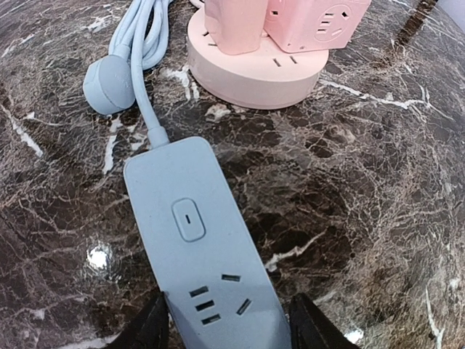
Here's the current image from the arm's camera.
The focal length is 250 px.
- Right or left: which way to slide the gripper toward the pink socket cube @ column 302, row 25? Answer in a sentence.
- To bring the tool in line with the pink socket cube @ column 302, row 25, nudge it right.
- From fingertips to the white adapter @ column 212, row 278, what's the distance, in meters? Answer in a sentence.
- The gap between the jaw tips and the white adapter @ column 212, row 278 is about 0.015 meters.
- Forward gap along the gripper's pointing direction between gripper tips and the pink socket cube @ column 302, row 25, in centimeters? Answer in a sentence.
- The gripper's remaining advance to be level with the pink socket cube @ column 302, row 25 is 8.4 centimeters.
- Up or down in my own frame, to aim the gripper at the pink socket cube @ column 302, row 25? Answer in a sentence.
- In gripper coordinates, pointing straight at the pink socket cube @ column 302, row 25 requires the gripper to move up.
